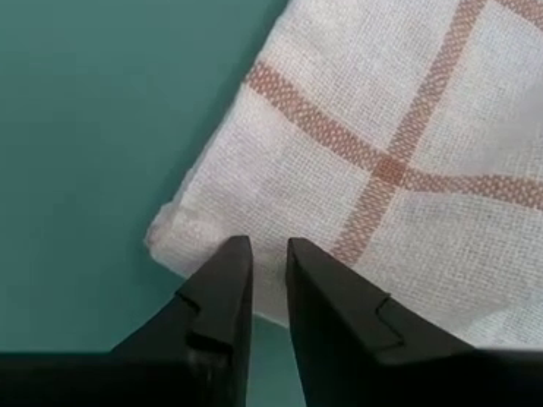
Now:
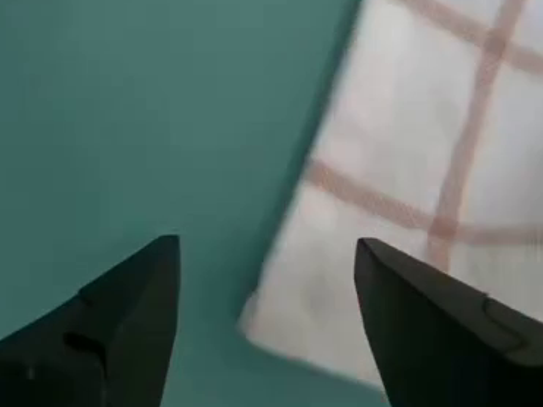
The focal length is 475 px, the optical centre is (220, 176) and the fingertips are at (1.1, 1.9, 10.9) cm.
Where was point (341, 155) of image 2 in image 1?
[292, 63]
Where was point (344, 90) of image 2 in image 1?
out of view
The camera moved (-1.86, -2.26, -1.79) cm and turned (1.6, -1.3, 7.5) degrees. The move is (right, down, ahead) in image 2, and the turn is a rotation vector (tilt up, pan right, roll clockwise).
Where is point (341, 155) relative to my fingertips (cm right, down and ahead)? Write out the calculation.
Match in image 1: (292, 63)
Lens distortion: small
With the camera's turn undone = (292, 63) rotated by (-1.6, 1.3, -7.5) degrees = (288, 67)
Disparity in y = 67 - 155 = -88 px
Pixels from centre = 67 - 176 = -109 px
Depth = (focal length * move down - pixels from centre * move ahead) / disparity = (475 * (-2.26) - (-109) * (-1.79)) / (-88) = (-1073.5 - 195.11) / (-88) = -1268.61 / (-88) = 14.4 cm
Right of the camera = (x - centre x) * depth / focal length = (341 - 220) * 14.4 / 475 = 3.7 cm
Down from the camera = (y - centre y) * depth / focal length = (155 - 176) * 14.4 / 475 = -0.6 cm
Offset = (right, down, depth) - fingertips = (3.7, -0.6, 14.4) - (1.1, 1.9, 10.9) = (2.6, -2.5, 3.5) cm
Would the fingertips close on that exact spot? no
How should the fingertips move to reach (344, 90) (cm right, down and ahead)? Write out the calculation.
Match in image 1: out of view, so can't triangulate
Estimated depth ≈ 14.9 cm
Right of the camera = (x - centre x) * depth / focal length = (344 - 220) * 14.9 / 475 = 3.9 cm
Down from the camera = (y - centre y) * depth / focal length = (90 - 176) * 14.9 / 475 = -2.7 cm
Offset = (right, down, depth) - fingertips = (3.9, -2.7, 14.9) - (1.1, 1.9, 10.9) = (2.8, -4.6, 4.0) cm
Would the fingertips close on that exact spot? no
